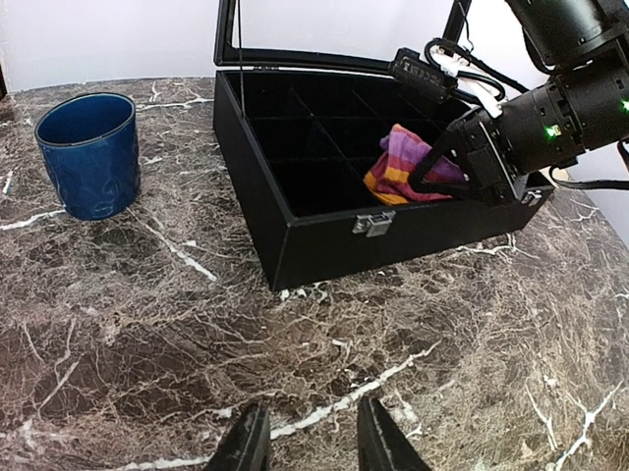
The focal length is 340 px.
In the wrist camera image, the vertical offset of the dark blue cup at 96,127 from the gripper's pointing line is seven centimetres up.
To reach the dark blue cup at 96,127, the hand has to go left.
To face the black box at 315,172 head-on, the arm should shift in its camera frame up.
By my estimate, the black box at 315,172 is thirty-one centimetres from the camera.
